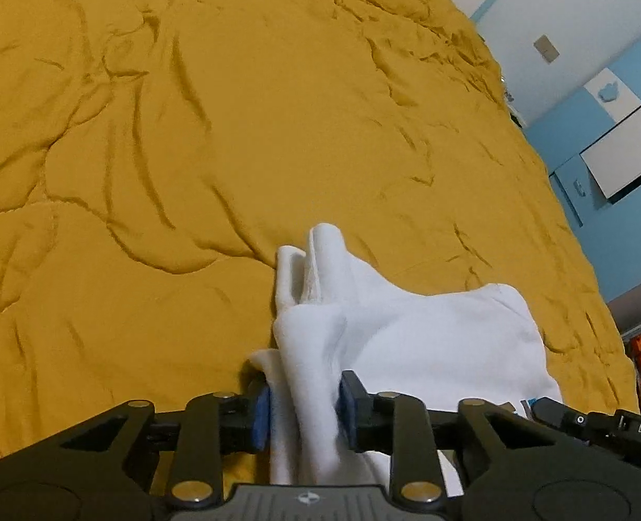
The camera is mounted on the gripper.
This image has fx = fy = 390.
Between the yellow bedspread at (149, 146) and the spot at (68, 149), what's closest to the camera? Should be the spot at (68, 149).
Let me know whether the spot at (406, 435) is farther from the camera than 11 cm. Nope
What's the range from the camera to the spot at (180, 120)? The camera is 22 cm from the spot at (180, 120).
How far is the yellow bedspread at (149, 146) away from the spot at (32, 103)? I'd say 8 cm.
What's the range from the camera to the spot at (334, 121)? About 34 cm.
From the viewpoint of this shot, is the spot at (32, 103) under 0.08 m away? Nope
